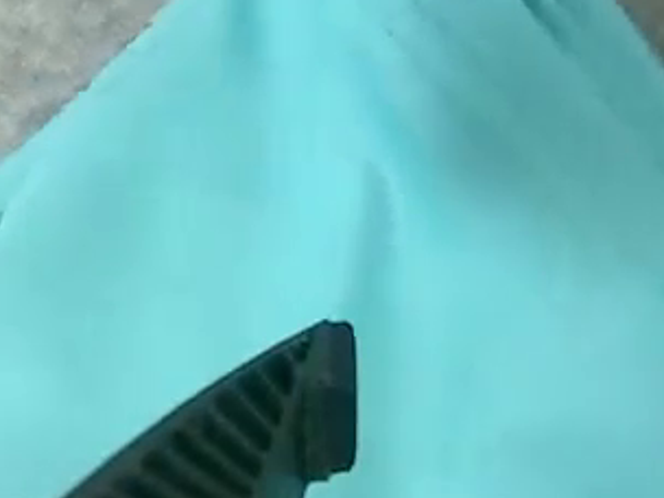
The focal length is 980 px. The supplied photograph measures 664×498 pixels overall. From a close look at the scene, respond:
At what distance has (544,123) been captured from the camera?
17.7 centimetres

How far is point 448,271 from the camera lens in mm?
176

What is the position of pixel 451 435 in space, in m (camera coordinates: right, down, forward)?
(0.022, 0.034, 0.181)

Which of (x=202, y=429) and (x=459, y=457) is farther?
(x=459, y=457)

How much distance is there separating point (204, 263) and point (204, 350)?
1.6 cm

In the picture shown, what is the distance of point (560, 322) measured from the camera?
174mm

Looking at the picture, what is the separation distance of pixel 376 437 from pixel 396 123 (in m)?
0.06

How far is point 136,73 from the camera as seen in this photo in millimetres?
189

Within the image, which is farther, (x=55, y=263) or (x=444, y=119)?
(x=55, y=263)

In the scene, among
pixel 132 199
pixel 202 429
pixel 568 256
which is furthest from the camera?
pixel 132 199

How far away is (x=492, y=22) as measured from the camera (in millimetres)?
174

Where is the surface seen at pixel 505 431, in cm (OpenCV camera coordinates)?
(3.2, 3.3, 17.9)

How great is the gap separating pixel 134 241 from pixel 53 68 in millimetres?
36

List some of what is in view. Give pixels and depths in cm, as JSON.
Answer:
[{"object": "folded teal shirt", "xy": [429, 175], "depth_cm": 17.4}]

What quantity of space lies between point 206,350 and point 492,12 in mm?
82

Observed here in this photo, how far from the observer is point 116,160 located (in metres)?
0.19

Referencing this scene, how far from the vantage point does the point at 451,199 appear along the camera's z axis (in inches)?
6.84

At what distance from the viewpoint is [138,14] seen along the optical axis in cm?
18.9
